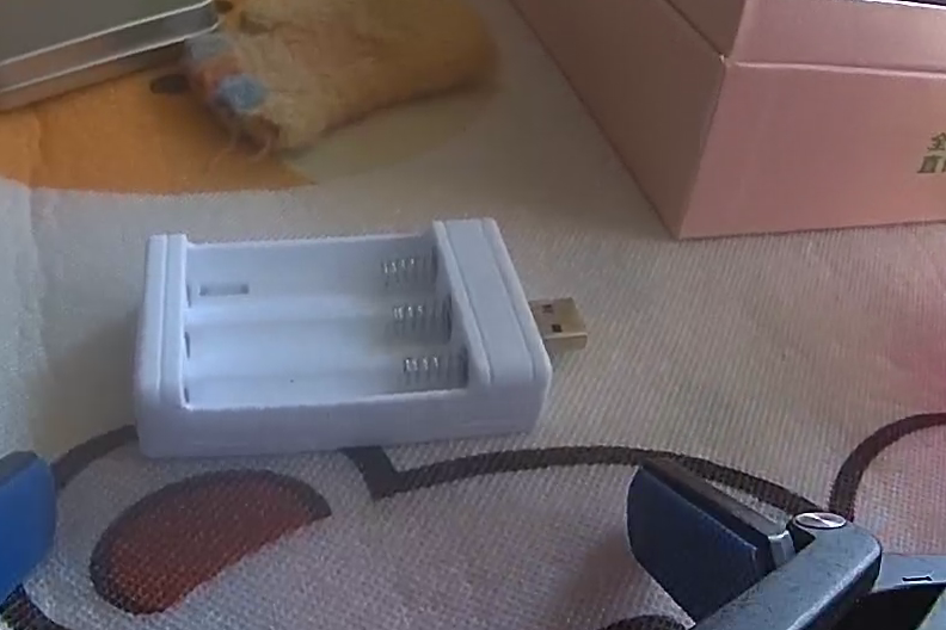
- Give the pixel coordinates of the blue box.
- not in this picture
- Please tell me the depth of the pink cardboard box at (790, 85) as seen from the camera. Answer in centimeters. Round it.
- 19 centimetres
- Point to a white battery charger, then give the depth in centimeters.
- (341, 346), 18 centimetres
